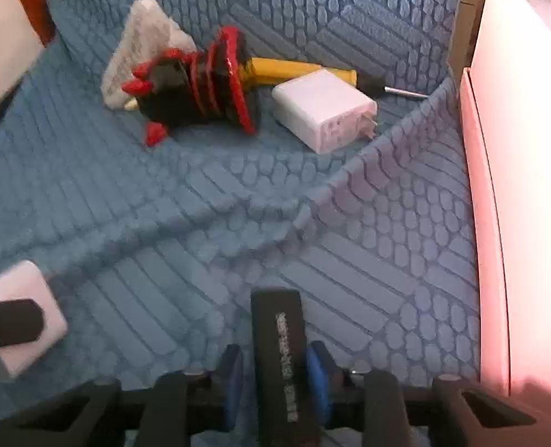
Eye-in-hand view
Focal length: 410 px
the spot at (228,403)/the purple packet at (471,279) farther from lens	No purple packet visible.
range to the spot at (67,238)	24.8 centimetres.
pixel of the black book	Not in this picture.
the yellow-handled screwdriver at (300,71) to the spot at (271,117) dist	4.1 centimetres.
